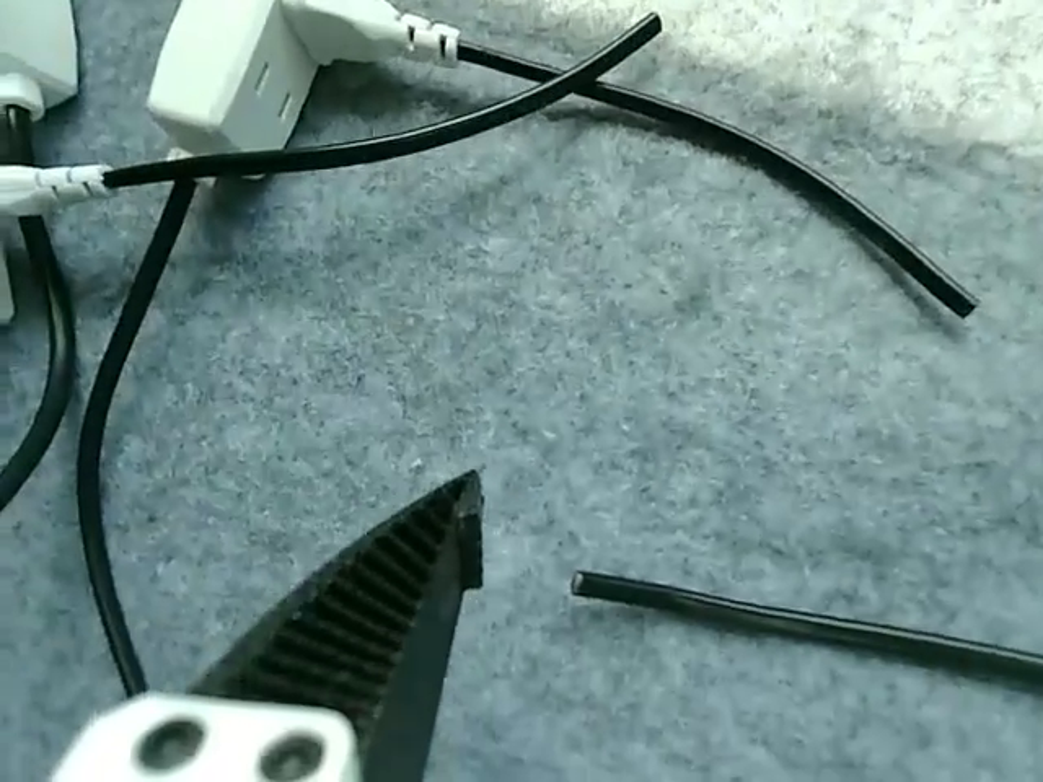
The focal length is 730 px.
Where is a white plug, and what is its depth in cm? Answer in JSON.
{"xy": [367, 25], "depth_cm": 16.4}
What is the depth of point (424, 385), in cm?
16.9
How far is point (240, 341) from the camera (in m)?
0.177
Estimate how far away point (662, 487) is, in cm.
15.7
